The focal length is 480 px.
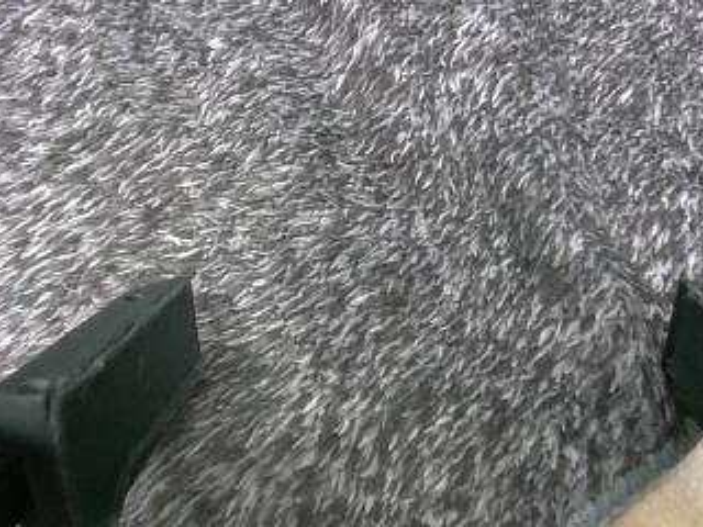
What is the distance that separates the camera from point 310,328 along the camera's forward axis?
0.292 ft

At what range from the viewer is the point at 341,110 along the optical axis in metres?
0.106

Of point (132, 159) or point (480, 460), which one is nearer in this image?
point (480, 460)

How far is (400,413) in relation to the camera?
0.082 meters

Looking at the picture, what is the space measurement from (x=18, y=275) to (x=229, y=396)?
4.9 centimetres

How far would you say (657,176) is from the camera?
9.3 centimetres

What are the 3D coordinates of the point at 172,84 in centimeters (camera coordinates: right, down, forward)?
(-4.0, -4.0, 11.0)

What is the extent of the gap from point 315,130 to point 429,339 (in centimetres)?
5.1

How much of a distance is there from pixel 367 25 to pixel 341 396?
0.084 meters

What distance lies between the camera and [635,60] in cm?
10.5

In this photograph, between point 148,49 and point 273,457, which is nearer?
point 273,457

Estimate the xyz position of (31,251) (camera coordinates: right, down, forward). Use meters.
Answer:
(-0.063, -0.002, 0.099)

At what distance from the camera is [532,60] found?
10.4cm

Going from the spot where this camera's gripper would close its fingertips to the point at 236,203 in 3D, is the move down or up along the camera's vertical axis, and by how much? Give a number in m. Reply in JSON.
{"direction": "up", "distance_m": 0.019}

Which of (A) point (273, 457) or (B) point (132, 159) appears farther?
(B) point (132, 159)

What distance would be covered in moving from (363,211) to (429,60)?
3.9 cm

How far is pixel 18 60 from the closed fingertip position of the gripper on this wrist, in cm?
10.9

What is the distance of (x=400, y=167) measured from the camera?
9.9 centimetres

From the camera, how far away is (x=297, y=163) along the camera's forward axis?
101mm

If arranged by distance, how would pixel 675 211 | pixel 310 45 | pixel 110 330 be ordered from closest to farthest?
pixel 110 330, pixel 675 211, pixel 310 45

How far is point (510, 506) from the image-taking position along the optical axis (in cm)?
7.6

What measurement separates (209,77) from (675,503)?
0.124m

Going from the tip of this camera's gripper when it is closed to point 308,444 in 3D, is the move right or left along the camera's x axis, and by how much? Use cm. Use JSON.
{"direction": "left", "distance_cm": 2.4}

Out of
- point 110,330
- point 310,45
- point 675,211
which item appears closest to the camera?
point 110,330

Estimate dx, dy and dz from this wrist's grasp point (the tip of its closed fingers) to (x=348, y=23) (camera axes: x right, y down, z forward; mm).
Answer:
(-18, -64, 2)

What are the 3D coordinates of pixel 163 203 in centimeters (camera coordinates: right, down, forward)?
(-3.8, -1.2, 10.0)
